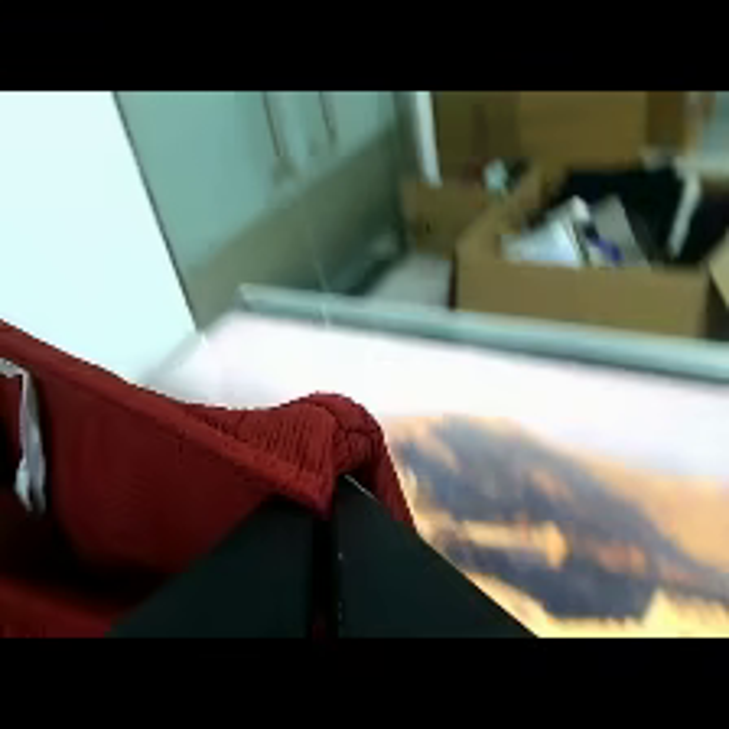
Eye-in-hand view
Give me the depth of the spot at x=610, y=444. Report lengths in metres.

1.006

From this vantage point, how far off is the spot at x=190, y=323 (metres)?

1.607

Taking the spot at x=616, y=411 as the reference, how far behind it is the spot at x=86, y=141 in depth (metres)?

0.282

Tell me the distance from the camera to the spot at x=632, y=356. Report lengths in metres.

1.151

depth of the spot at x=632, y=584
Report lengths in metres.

0.814

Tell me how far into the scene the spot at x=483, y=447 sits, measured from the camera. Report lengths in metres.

1.057

